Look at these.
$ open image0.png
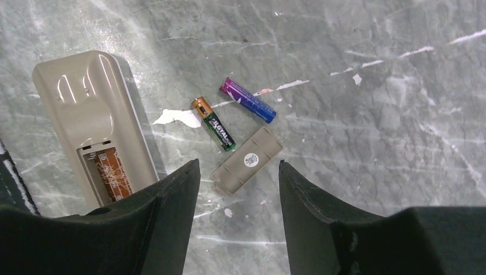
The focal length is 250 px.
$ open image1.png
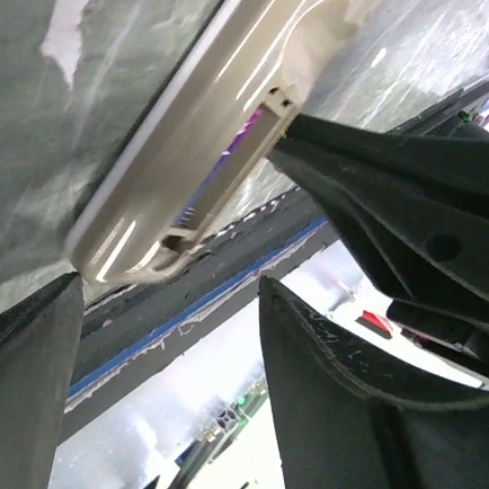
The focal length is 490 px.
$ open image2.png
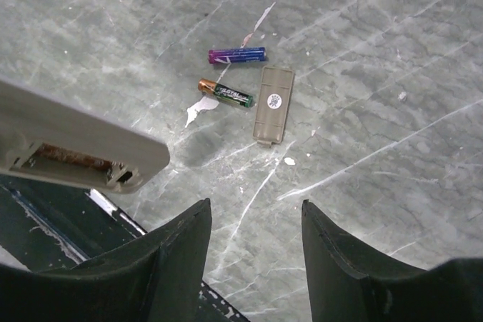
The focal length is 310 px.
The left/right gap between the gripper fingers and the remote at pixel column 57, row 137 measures 8.9 cm to the left.
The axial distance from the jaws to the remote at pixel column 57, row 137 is 1.8 cm.
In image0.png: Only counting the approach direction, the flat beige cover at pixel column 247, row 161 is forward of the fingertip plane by 2.5 cm.
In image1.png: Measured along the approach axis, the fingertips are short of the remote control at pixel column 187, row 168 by 1.6 cm.
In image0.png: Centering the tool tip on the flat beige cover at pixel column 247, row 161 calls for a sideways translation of 0.6 cm to the right.
